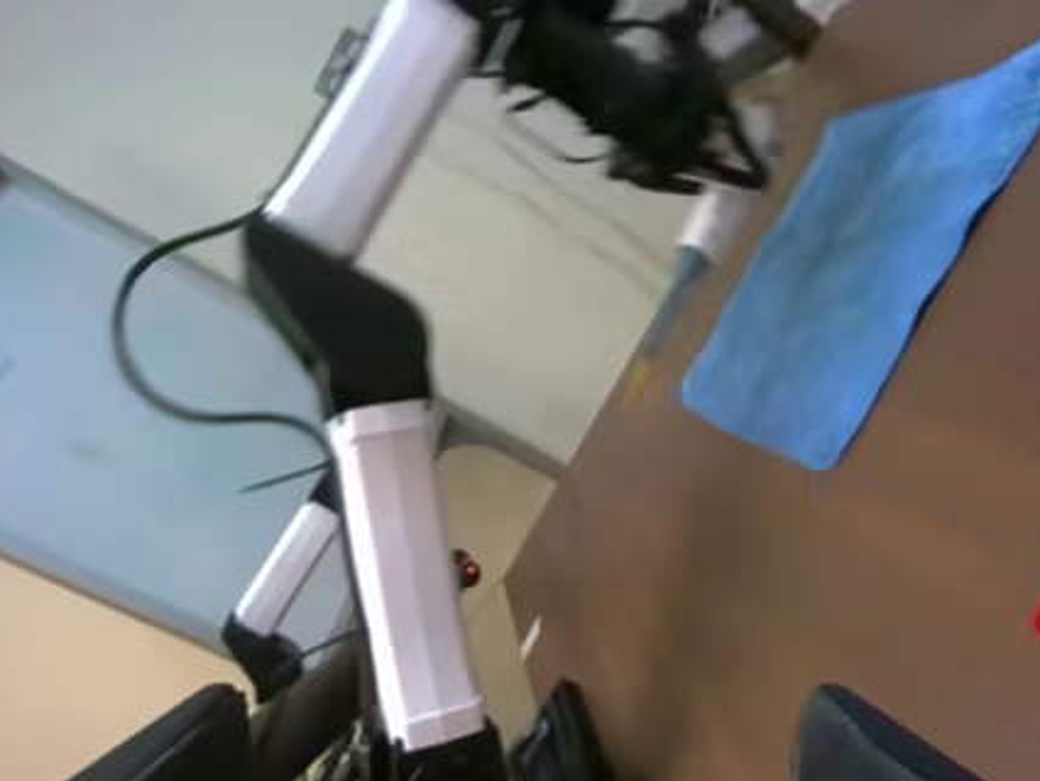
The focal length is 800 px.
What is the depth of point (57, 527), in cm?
120.6
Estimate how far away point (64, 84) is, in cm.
153.0
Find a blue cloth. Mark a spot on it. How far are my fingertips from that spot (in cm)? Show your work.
Where the fingertips would meet: pixel (524, 730), depth ~ 9.7 cm
Blue cloth: pixel (921, 155), depth ~ 58.6 cm
Ahead = object depth - fingertip depth = 58.6 - 9.7 = 48.9 cm
Right of the fingertips ~ 29.4 cm
Down from the fingertips ~ -24.9 cm
Straight-line distance = sqrt(ahead**2 + right**2 + down**2) = sqrt(48.9**2 + 29.4**2 + (-24.9)**2) = 62.3 cm
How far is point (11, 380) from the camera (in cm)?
127.9
